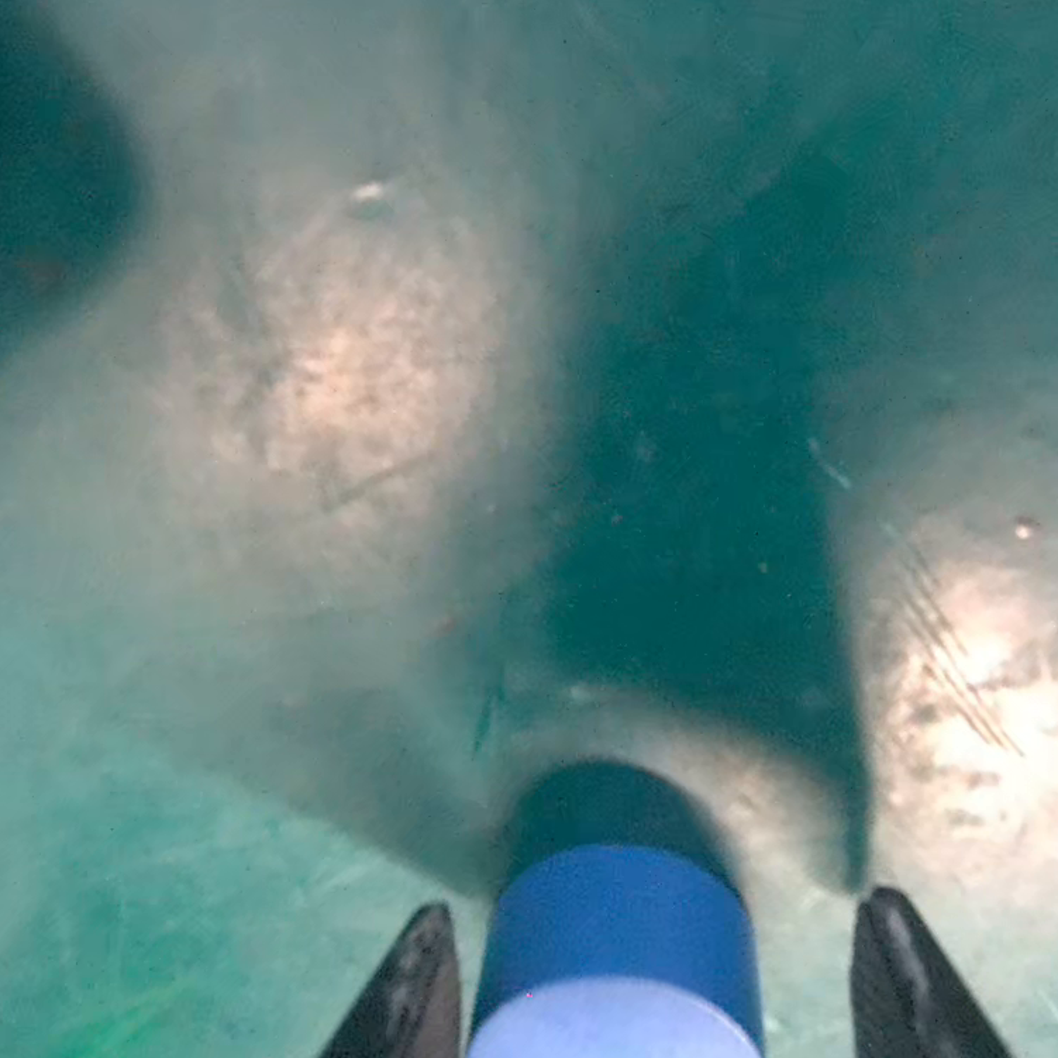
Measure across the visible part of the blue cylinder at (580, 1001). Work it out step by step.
Physical size ≈ 2.6 cm
Opposite edges: (476, 1001), (758, 1001)
Size in the image = 758 - 476 = 282 px
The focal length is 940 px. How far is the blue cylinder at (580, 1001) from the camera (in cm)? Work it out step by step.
Distance = focal length × physical size / size in the image = 940 × 2.6 / 282 = 8.7 cm
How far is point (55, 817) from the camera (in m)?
0.099
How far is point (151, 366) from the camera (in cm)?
7.9
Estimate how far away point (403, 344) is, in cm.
7.8
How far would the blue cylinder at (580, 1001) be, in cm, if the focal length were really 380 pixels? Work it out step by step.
Distance = focal length × physical size / size in the image = 380 × 2.6 / 282 = 3.5 cm
